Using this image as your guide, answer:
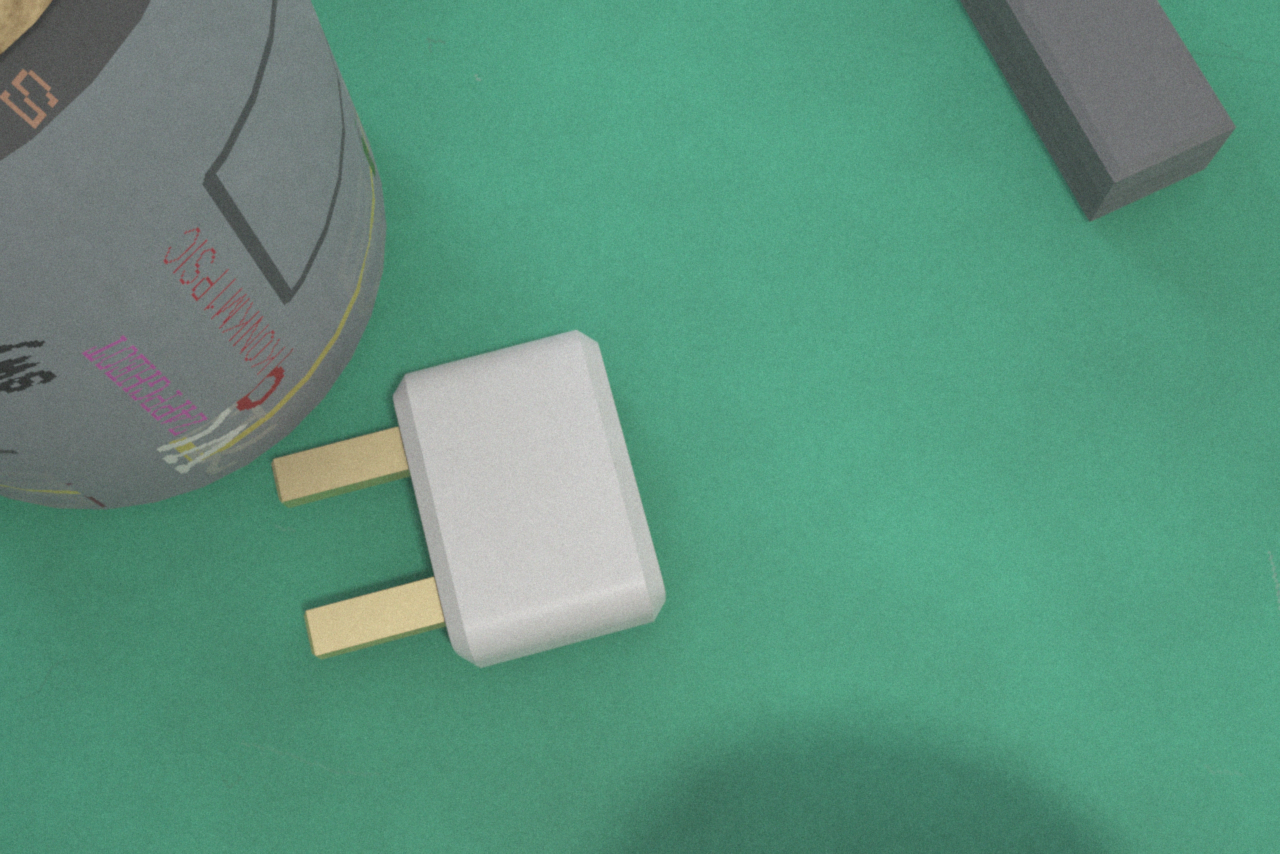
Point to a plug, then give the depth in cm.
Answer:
(498, 507), 22.4 cm

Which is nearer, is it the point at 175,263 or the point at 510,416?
the point at 175,263

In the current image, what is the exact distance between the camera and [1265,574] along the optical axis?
235 mm

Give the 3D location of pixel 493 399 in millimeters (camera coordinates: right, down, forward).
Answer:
(-20, -4, 228)

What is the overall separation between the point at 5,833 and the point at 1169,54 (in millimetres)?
196

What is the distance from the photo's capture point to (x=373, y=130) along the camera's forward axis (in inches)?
10.08

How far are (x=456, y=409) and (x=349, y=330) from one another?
0.068ft

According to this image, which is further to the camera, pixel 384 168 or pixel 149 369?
pixel 384 168

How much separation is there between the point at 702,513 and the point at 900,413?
0.107ft

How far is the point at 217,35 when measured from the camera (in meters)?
0.161

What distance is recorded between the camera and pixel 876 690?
0.232 metres

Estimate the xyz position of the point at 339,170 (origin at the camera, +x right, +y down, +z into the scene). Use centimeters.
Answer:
(-3.8, -3.3, 21.2)

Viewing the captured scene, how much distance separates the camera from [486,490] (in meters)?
0.224

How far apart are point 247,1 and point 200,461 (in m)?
0.079

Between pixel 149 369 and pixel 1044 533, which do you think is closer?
pixel 149 369

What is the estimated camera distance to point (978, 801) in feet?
0.748

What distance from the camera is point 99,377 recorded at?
0.187 m

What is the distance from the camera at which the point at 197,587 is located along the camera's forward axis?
0.781ft
